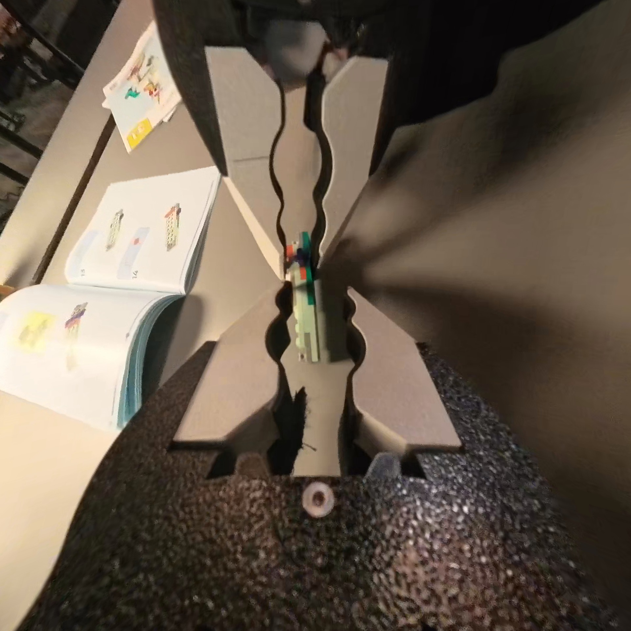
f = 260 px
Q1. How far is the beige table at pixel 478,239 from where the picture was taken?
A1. 14.8 cm.

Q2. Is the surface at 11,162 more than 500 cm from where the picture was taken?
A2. No.

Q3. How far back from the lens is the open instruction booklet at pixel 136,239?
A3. 25.9 cm.

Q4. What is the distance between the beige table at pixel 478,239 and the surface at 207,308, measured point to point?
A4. 19.0 cm.

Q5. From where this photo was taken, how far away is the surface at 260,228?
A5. 13.1 cm.

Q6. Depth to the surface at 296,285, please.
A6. 15.5 cm.

